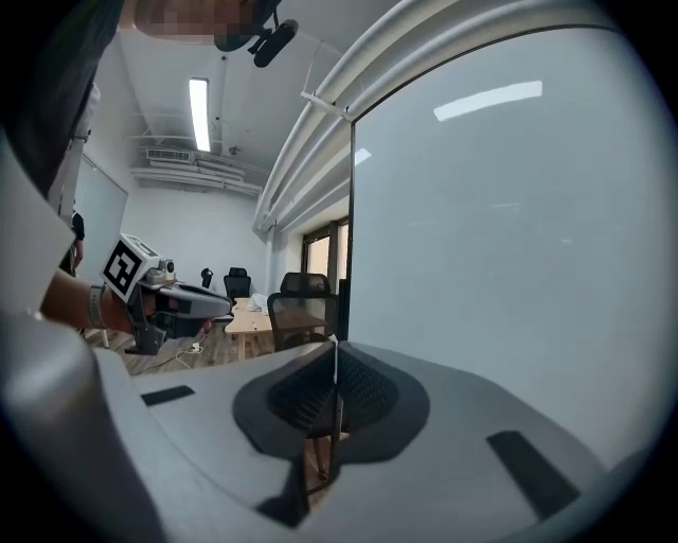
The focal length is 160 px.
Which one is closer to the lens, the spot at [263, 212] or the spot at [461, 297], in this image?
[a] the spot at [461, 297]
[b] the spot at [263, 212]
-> a
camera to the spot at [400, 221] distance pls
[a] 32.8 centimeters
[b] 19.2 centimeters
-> a
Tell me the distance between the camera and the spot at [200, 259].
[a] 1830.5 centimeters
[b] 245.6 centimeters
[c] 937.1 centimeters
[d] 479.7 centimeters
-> b
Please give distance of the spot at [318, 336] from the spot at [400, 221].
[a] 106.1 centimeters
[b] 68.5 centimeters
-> a
